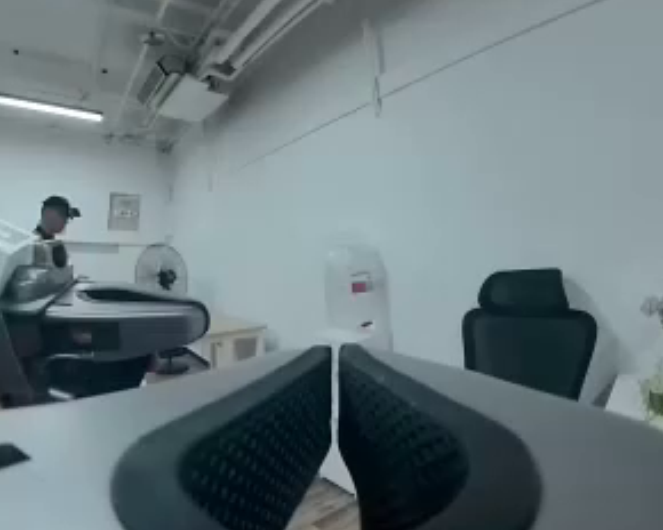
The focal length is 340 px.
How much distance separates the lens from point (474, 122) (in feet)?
4.59

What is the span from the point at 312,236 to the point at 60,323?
2234 mm

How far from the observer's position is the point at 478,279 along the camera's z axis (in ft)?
4.81

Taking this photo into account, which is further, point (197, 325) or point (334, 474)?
point (334, 474)

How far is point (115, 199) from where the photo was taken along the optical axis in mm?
4755

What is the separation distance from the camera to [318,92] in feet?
7.47

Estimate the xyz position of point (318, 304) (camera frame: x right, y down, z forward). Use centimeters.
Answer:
(-8.4, 27.1, 236.8)

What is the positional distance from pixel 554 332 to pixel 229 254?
3.01m

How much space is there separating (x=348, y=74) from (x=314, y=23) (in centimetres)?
74.8

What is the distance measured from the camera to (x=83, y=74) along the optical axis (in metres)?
3.26

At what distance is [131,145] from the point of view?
4.83 m

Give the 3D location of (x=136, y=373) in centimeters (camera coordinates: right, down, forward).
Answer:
(-13.1, 7.8, 22.3)

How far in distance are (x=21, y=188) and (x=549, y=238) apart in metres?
5.91

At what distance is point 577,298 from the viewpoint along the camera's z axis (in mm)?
1149

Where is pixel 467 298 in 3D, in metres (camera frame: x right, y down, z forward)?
(0.604, 0.163, 1.517)

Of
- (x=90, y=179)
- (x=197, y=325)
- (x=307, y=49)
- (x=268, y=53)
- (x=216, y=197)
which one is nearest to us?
(x=197, y=325)

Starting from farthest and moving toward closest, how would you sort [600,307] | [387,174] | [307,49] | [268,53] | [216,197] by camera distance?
[216,197], [268,53], [307,49], [387,174], [600,307]

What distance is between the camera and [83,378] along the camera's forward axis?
20.4 cm

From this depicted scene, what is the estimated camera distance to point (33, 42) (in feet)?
8.28

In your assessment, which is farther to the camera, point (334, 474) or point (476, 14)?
point (334, 474)

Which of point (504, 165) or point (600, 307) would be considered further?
point (504, 165)

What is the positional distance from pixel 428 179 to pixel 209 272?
10.109 feet

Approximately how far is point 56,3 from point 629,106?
4.17 metres
